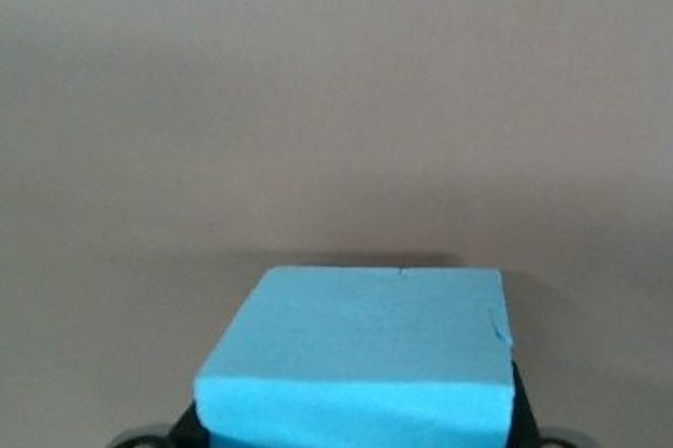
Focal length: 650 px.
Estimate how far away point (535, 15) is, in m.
0.177
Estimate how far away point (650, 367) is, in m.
0.190
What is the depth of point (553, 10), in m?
0.176
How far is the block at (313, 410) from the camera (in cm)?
12.3
